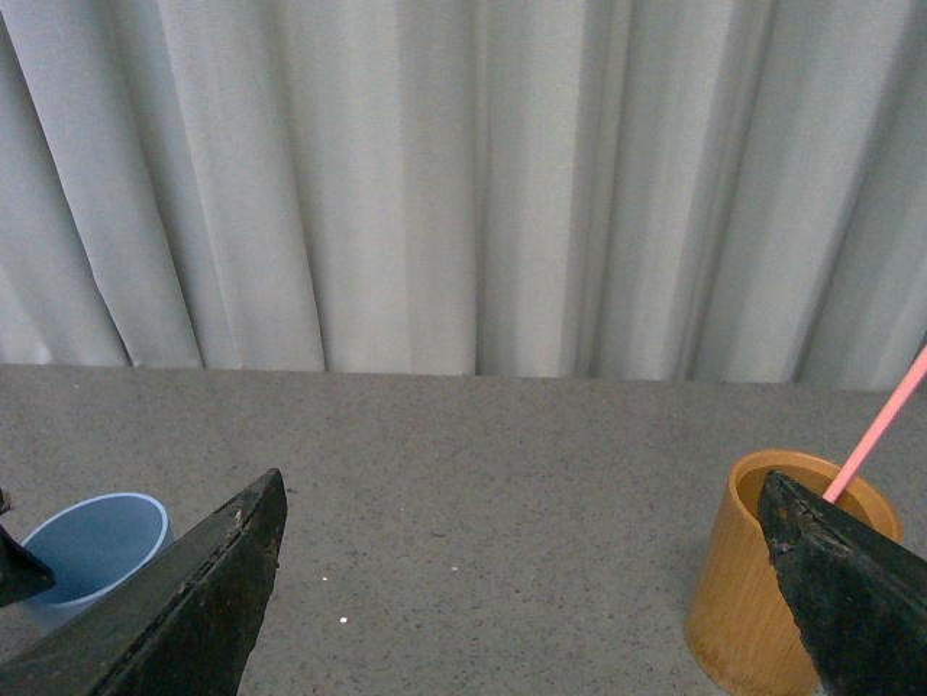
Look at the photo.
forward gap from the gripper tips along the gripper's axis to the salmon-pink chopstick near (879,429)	157 mm
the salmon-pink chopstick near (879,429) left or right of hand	Right
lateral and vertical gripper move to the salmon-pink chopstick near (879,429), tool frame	Right: 203 mm / down: 109 mm
